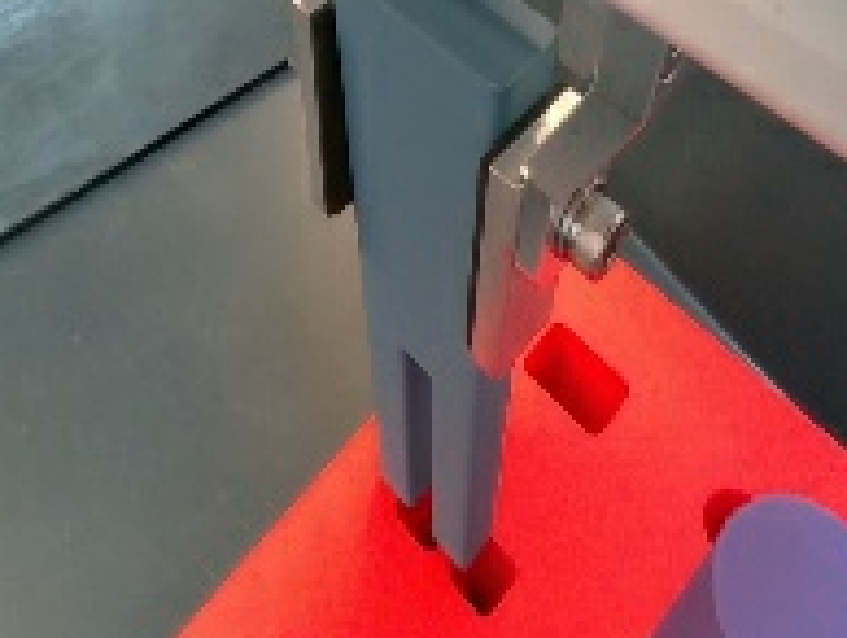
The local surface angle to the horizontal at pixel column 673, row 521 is 1°.
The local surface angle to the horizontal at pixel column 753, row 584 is 2°.
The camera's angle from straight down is 38°.
